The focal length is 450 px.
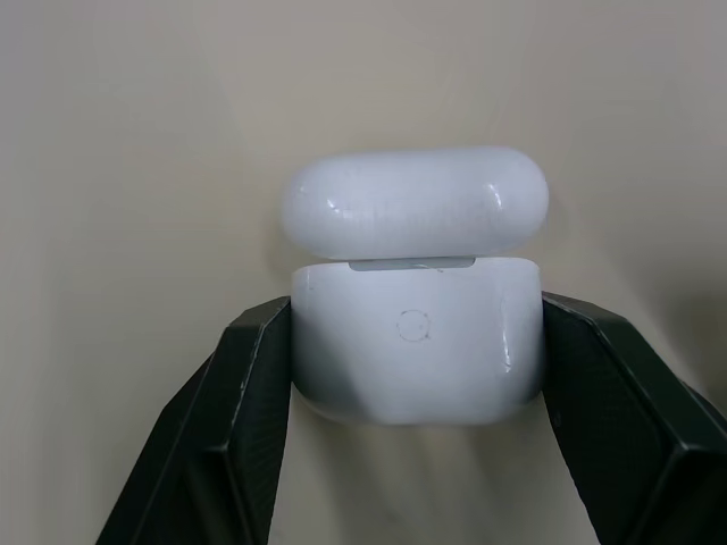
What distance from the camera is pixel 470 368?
80 mm

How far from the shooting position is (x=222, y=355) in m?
0.070

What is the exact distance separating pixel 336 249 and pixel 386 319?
1.7cm

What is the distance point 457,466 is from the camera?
97 mm

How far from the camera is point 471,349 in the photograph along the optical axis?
0.263 feet

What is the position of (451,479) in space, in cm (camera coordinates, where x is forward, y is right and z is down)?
(9.6, 2.0, 4.4)

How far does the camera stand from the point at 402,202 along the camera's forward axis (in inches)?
3.24

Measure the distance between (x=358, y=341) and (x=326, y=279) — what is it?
14 mm

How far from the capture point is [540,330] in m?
0.085

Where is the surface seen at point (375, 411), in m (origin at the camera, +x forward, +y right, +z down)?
(0.081, 0.003, 0.024)

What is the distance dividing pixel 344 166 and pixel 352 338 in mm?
32

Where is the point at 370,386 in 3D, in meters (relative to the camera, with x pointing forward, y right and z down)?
(0.081, 0.002, 0.020)

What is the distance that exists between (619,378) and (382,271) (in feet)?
0.139

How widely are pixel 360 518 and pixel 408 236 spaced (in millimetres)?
62

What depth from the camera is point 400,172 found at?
83 mm

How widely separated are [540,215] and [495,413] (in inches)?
1.49

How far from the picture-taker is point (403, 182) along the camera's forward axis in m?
0.083

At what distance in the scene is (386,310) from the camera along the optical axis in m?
0.083
